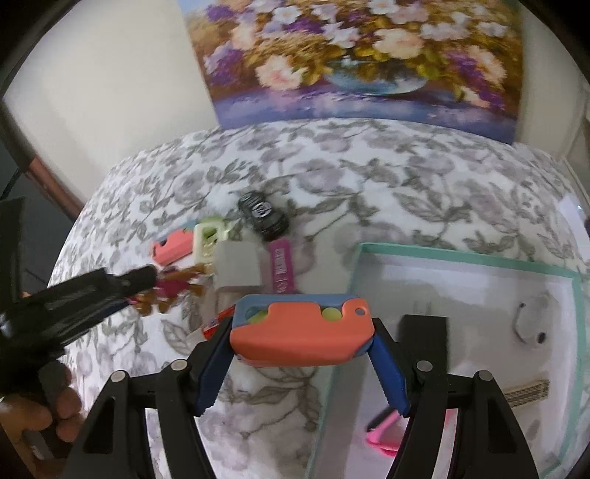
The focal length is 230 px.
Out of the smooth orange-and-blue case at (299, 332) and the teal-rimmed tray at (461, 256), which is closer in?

The smooth orange-and-blue case.

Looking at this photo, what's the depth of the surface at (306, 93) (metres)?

About 0.309 metres.

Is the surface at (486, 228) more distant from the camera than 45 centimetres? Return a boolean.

False

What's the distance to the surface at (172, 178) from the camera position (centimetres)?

About 35.0 centimetres.

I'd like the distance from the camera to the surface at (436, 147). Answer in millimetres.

About 260 millimetres.

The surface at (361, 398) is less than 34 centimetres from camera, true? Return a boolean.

True

